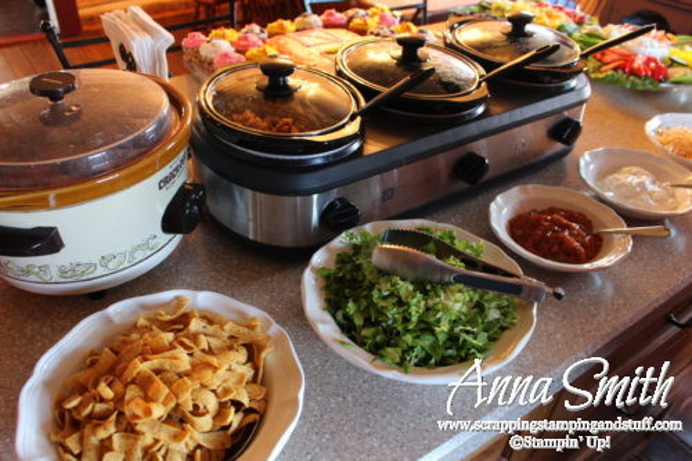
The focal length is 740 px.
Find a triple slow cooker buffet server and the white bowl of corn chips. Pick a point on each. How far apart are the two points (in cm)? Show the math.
Triple slow cooker buffet server: pixel (366, 168), depth ~ 90.8 cm
White bowl of corn chips: pixel (165, 384), depth ~ 70.5 cm
Gap across the image ~ 29.8 cm
Depth gap = 90.8 - 70.5 = 20.3 cm
Total distance = sqrt(gap across the image**2 + depth gap**2) = sqrt(29.8**2 + 20.3**2) = 36.1 cm
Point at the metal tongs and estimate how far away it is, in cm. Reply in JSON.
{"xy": [438, 272], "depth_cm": 81.7}
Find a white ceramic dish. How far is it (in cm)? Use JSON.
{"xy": [415, 374], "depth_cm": 77.0}
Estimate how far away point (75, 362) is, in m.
0.744
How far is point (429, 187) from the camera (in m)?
1.023
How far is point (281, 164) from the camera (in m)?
0.859
